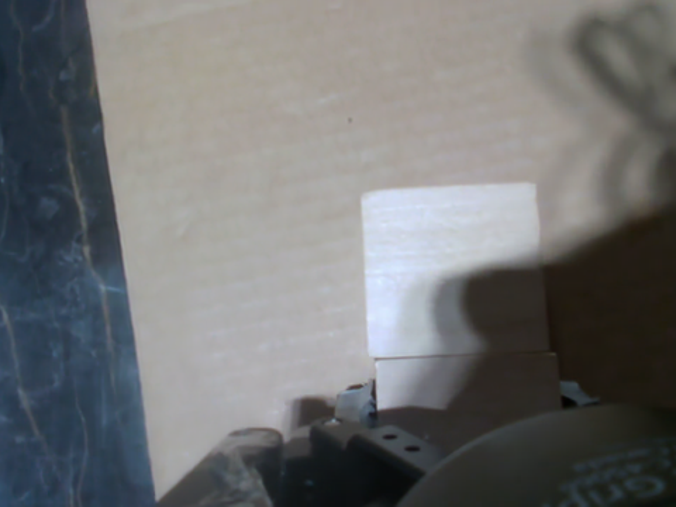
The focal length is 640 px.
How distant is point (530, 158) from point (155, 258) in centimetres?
14.2

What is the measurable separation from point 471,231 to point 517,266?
0.016m

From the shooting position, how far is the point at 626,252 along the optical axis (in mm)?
225

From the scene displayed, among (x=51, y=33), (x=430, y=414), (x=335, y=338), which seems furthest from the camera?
(x=51, y=33)

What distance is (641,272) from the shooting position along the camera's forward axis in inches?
8.81

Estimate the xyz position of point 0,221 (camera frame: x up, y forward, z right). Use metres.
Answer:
(0.012, 0.247, -0.129)

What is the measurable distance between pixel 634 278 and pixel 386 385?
10.6 centimetres

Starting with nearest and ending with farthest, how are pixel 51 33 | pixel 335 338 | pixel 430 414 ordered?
pixel 430 414, pixel 335 338, pixel 51 33

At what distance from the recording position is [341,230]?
0.233m

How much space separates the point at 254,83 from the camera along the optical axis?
24.3cm

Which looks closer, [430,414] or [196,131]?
[430,414]

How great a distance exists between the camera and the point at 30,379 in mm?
238

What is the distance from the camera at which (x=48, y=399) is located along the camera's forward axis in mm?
237

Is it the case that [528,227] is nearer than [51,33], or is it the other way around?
[528,227]

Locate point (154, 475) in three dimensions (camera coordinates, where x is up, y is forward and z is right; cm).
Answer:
(-7.9, 22.7, -6.5)

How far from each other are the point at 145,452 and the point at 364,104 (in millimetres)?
150

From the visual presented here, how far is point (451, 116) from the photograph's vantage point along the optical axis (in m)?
0.236

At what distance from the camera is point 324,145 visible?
238mm

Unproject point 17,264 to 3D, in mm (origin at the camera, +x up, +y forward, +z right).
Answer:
(-4, 244, -121)

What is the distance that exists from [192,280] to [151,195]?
0.037 m

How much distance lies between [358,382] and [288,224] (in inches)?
2.47

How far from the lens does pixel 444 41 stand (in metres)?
0.240
